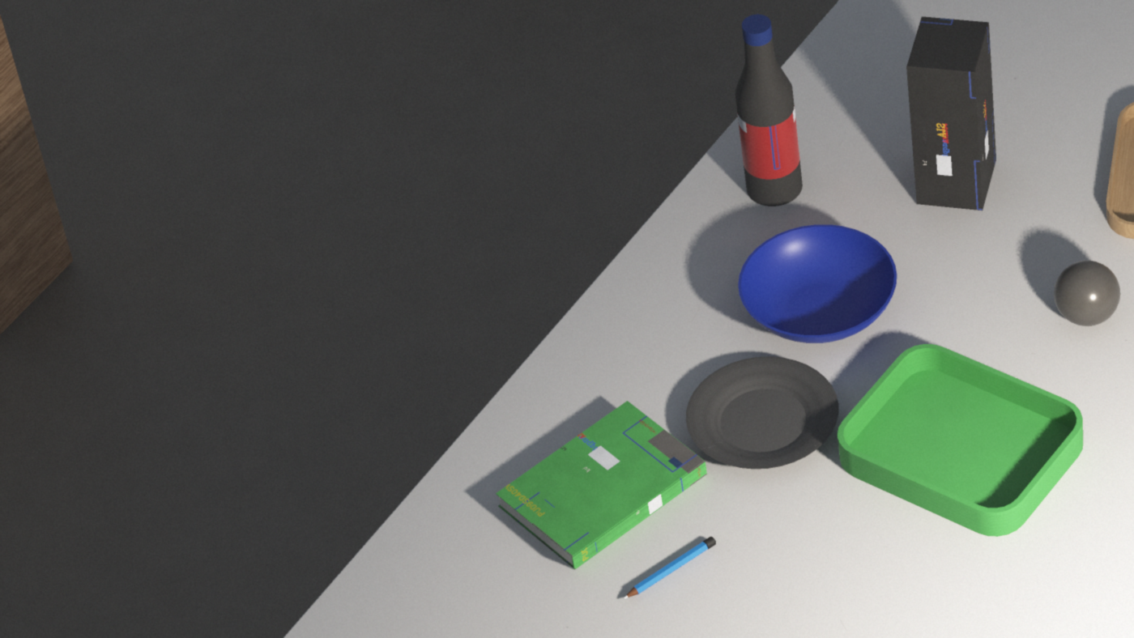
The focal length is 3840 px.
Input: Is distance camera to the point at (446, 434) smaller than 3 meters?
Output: No.
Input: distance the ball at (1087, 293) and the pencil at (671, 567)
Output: 0.51 meters.
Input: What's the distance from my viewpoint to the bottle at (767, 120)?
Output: 3.98 meters.
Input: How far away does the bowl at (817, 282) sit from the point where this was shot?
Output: 3.97 meters.
